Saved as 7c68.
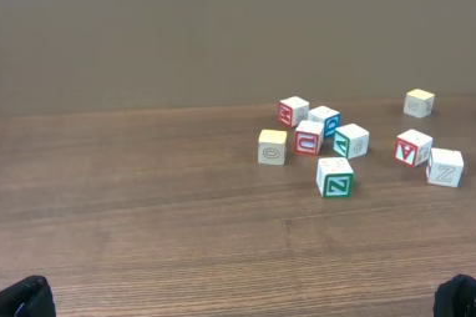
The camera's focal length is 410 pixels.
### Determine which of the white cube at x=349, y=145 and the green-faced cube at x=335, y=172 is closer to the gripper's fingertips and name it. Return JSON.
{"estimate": "green-faced cube"}

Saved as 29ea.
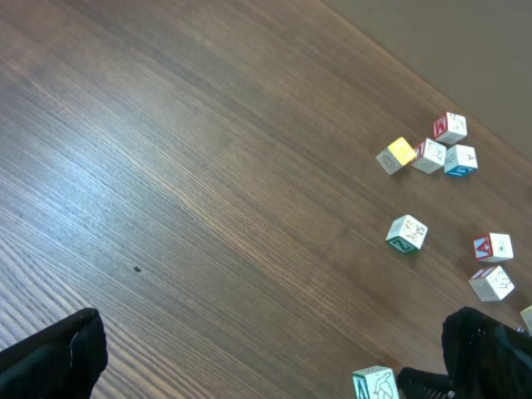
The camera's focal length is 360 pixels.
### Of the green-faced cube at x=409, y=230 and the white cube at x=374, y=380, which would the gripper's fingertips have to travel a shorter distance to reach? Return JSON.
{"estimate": "white cube"}

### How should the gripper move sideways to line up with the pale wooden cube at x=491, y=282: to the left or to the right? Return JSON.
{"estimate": "right"}

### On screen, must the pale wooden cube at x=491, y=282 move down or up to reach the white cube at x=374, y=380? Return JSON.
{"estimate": "down"}

